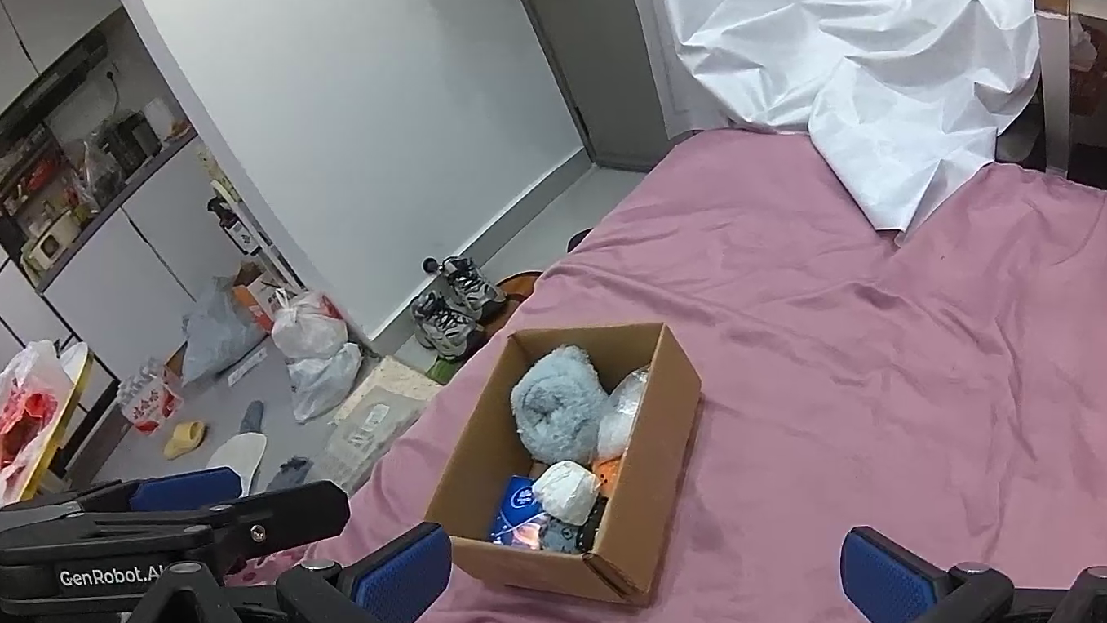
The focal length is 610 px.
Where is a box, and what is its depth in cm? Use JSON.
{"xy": [619, 571], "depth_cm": 38.9}
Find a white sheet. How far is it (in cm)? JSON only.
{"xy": [782, 11], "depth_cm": 80.7}
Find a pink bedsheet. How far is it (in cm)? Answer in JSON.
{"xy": [1036, 387], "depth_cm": 42.2}
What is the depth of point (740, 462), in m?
0.486
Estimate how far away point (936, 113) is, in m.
0.712
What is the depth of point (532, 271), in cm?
163.9
